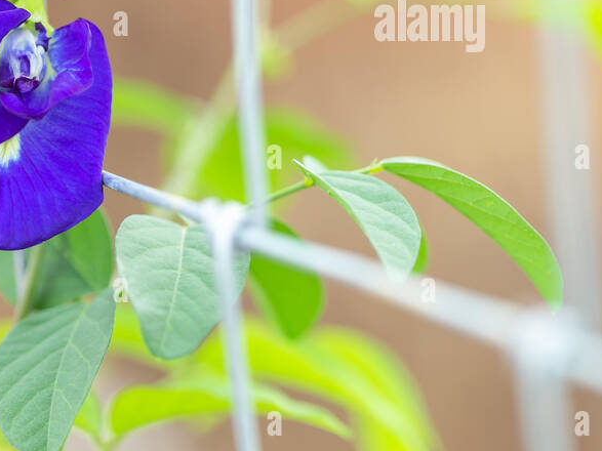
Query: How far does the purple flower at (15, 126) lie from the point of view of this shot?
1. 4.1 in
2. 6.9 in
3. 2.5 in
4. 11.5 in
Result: 4
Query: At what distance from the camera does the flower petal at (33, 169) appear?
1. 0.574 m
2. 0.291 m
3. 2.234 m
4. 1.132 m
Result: 2
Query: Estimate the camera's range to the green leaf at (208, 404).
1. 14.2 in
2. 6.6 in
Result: 1
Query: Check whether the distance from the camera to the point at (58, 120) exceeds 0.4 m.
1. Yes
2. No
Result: 2
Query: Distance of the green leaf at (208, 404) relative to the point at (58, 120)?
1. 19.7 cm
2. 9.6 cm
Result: 2
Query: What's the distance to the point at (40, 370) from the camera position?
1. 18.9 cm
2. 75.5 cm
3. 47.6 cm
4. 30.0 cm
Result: 4
